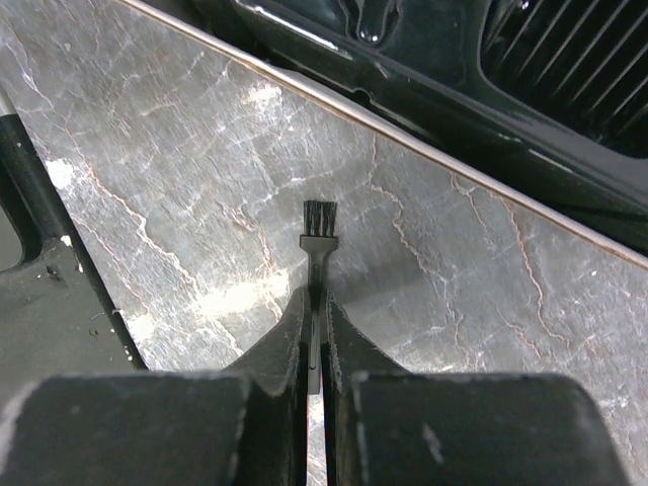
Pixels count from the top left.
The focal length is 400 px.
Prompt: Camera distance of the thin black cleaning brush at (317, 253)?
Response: 0.146 m

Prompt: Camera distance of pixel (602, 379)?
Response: 0.152 m

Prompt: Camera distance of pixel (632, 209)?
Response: 0.084 m

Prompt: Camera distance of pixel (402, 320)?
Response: 0.153 m

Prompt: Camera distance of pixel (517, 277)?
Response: 0.144 m

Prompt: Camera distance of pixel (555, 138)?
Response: 0.082 m

